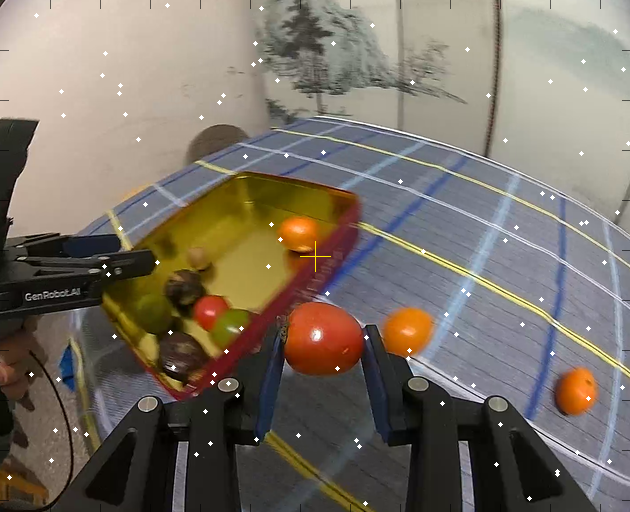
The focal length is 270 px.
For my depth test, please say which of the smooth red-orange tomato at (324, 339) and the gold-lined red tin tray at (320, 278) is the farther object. gold-lined red tin tray
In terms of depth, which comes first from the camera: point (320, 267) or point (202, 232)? point (320, 267)
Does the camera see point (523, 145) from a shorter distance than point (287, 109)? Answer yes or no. Yes.
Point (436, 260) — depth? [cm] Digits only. 26
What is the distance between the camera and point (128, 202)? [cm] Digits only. 44
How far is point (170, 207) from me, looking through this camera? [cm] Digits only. 40
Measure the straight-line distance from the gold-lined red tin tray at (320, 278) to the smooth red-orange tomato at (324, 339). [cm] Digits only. 13
